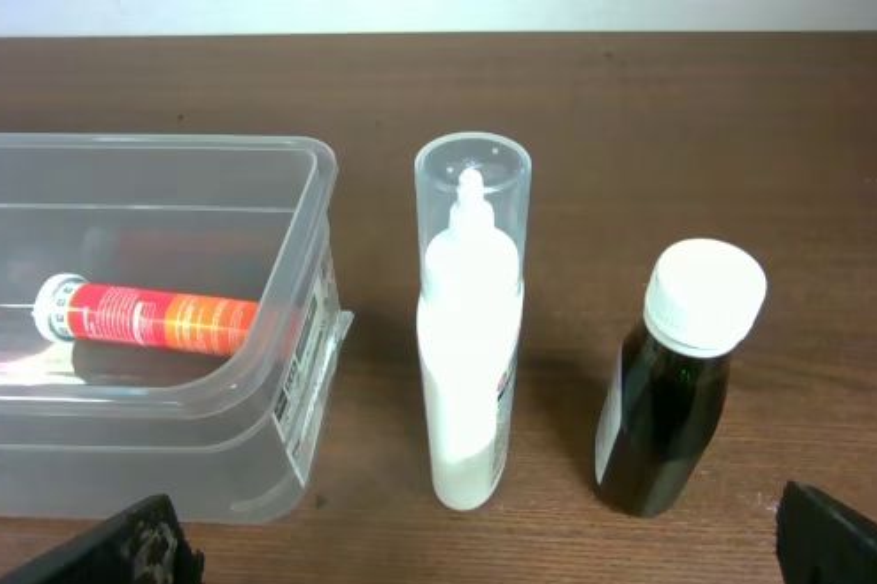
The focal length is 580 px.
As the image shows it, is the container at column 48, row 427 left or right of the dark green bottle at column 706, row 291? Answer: left
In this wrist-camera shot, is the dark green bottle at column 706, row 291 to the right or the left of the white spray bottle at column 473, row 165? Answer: right
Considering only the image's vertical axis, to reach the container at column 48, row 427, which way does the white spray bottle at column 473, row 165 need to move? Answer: down
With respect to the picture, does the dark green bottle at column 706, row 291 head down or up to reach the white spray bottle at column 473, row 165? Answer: up
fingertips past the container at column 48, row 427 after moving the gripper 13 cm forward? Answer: Yes
